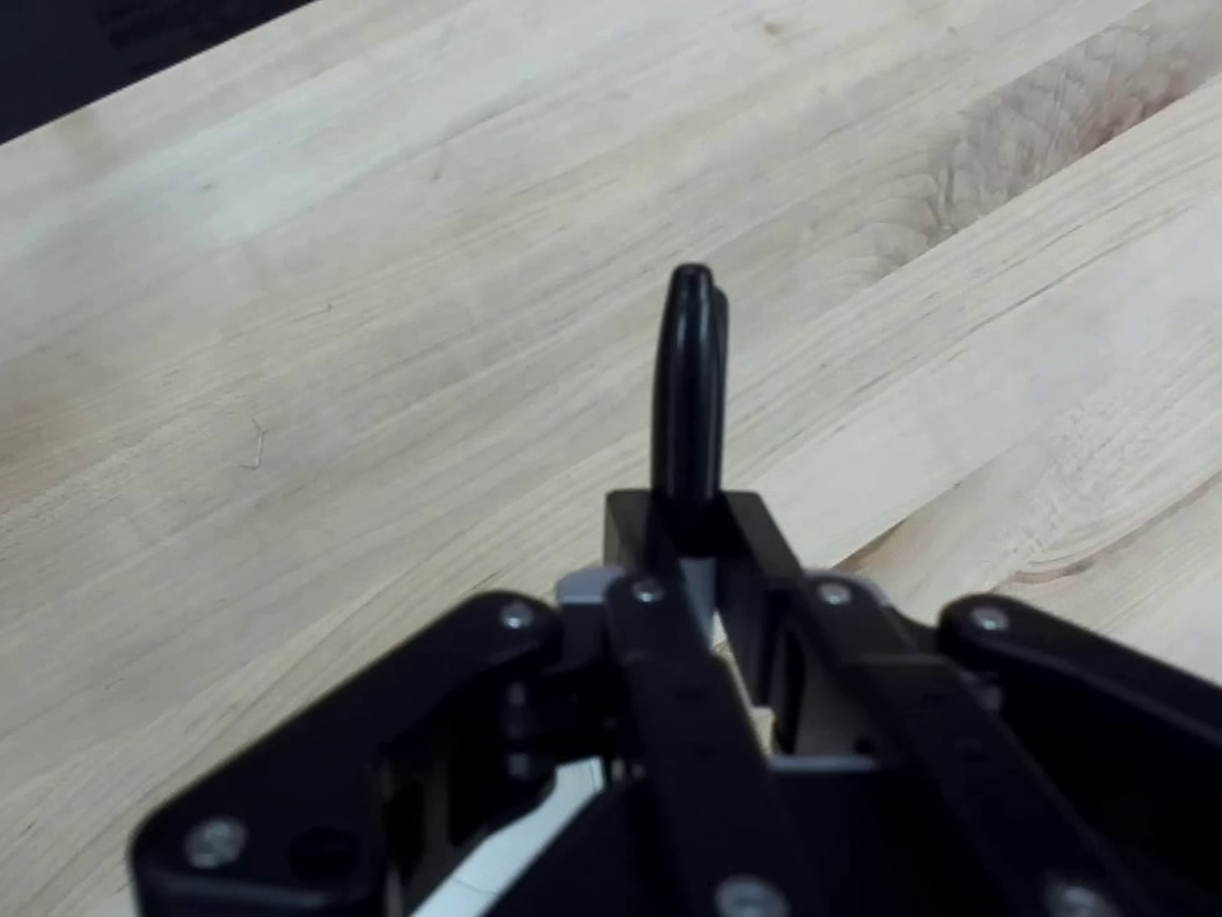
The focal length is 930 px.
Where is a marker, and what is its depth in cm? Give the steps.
Location: (691, 382)
Edges: (682, 514), (696, 263)
Apparent span = sqrt((696 - 682)^2 + (514 - 263)^2) = 251 px
True span ≈ 4.3 cm
Distance = focal length * true span / apparent span = 930 * 4.3 / 251 = 15.9 cm
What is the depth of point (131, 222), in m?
0.322
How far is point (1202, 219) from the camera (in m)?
0.399
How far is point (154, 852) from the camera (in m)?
0.082
